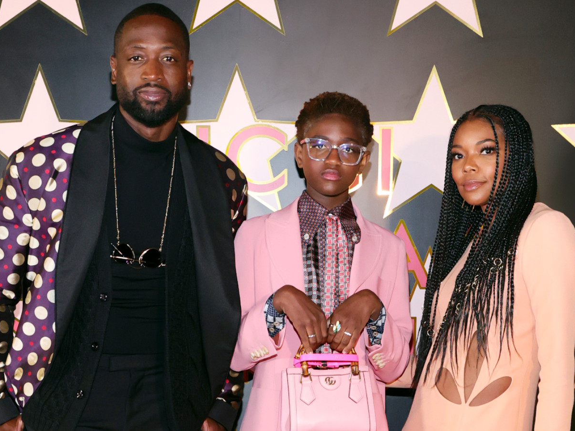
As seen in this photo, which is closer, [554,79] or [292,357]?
[292,357]

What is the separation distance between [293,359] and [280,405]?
188mm

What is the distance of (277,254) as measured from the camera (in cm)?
227

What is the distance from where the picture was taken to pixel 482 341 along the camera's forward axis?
193 centimetres

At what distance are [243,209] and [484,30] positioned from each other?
174cm

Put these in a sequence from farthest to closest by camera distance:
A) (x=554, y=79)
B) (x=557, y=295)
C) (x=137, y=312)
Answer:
1. (x=554, y=79)
2. (x=137, y=312)
3. (x=557, y=295)

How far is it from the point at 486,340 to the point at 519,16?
2016mm

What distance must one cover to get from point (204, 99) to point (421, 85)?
125 cm

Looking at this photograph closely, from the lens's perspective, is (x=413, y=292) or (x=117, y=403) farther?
(x=413, y=292)

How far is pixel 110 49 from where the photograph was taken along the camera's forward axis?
3.05 metres

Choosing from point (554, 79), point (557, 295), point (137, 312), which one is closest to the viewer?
point (557, 295)

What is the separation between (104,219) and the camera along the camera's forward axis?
2.17 metres

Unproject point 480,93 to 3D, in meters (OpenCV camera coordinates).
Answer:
(1.11, -0.70, 3.02)

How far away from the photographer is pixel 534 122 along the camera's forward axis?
9.87 ft

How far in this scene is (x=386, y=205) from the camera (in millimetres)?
3058

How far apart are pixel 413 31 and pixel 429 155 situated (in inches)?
28.1

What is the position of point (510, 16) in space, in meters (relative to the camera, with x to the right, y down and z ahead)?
(1.27, -1.14, 3.01)

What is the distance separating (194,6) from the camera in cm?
305

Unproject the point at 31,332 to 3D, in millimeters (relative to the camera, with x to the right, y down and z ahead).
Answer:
(-977, 446, 2026)

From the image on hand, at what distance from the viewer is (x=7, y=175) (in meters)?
2.08

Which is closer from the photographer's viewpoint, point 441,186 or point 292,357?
point 292,357

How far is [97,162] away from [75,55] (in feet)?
3.96

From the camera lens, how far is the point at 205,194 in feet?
7.68
